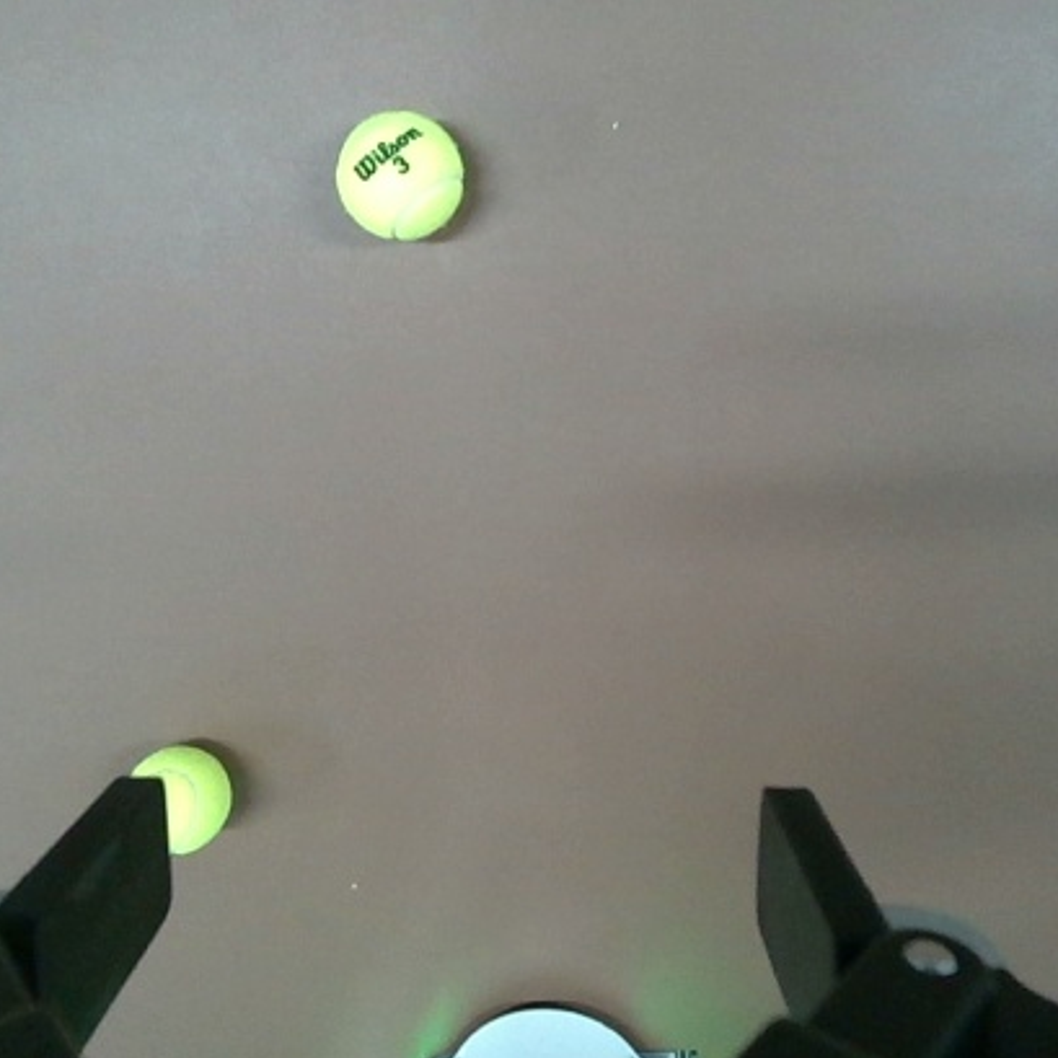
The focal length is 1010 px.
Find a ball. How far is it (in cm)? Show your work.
Position in the image: (402, 161)
Endpoints: (399, 112), (399, 239)
Apparent span = 239 - 112 = 127 px
Actual span ~ 6.6 cm
Distance from the camera = focal length * actual span / apparent span = 1010 * 6.6 / 127 = 52.5 cm
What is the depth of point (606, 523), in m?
0.63
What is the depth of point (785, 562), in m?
0.63
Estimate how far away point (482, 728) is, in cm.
66.6
